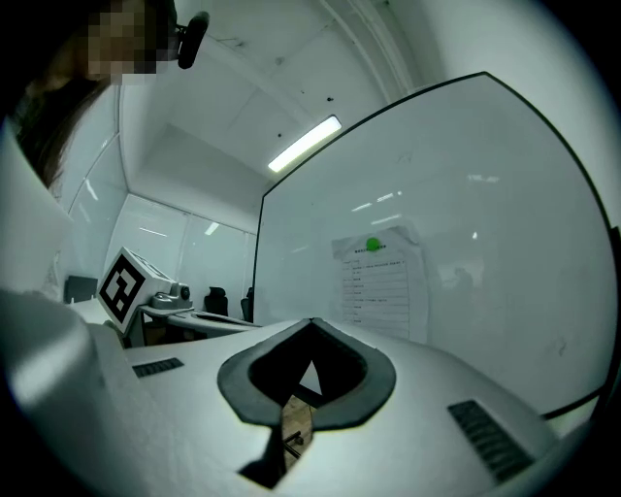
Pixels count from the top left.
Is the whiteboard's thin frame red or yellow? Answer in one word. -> Black
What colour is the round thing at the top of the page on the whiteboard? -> Bright green
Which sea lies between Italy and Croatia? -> The Adriatic Sea lies between Italy and Croatia.
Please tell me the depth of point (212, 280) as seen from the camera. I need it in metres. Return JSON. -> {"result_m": 2.14}
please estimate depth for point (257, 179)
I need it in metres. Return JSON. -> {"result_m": 3.26}
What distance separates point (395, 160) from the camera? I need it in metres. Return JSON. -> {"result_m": 0.32}
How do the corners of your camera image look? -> Dark, with heavy vignetting
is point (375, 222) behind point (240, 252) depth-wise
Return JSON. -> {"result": false}
